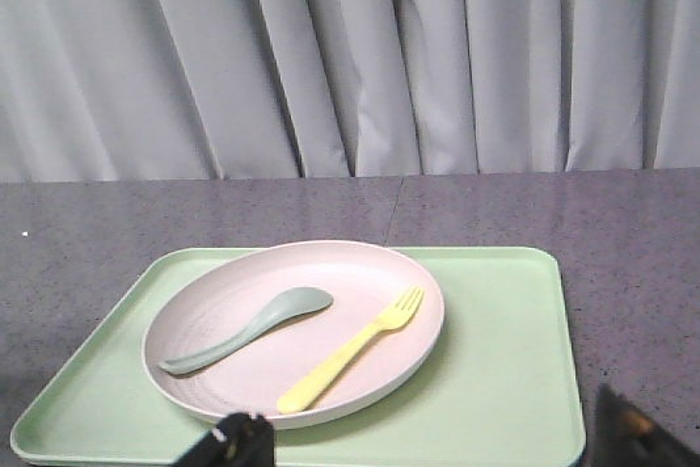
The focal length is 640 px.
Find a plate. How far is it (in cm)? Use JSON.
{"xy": [365, 276], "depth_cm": 56.5}
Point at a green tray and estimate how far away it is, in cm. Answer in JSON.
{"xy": [490, 411], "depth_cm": 43.3}
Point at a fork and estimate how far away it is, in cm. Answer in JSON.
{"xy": [395, 318], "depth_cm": 51.7}
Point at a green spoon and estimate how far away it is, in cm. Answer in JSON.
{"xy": [295, 302], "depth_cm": 52.9}
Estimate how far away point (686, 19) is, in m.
0.668
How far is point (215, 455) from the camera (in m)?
0.094
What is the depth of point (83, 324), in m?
0.562
